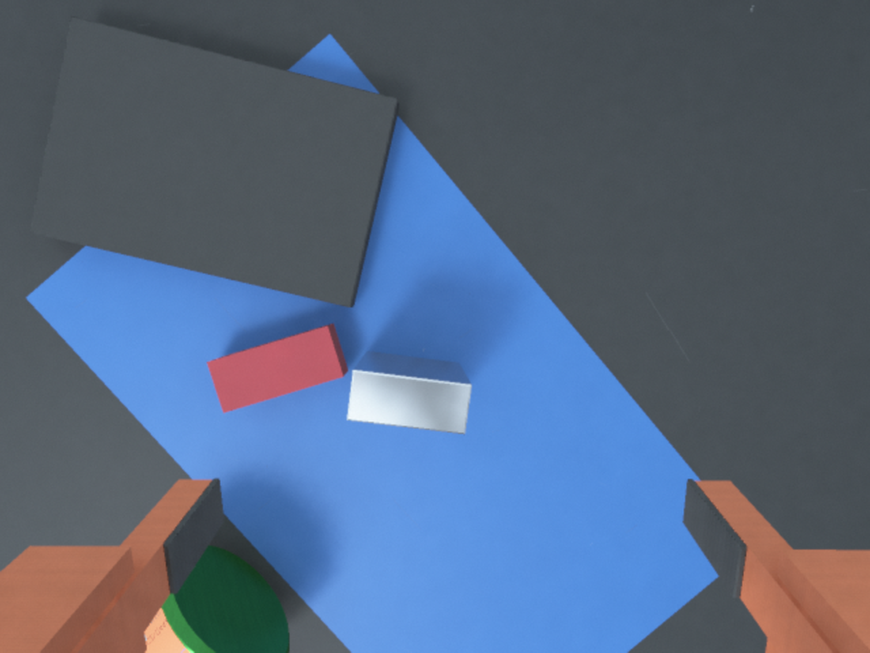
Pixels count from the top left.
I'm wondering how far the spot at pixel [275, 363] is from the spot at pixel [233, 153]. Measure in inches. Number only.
4.6
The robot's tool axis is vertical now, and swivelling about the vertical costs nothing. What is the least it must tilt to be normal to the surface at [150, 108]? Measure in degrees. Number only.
0
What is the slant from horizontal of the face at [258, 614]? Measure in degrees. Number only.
90
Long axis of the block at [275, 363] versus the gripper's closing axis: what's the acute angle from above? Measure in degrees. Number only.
16
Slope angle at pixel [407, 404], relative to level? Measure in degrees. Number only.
0
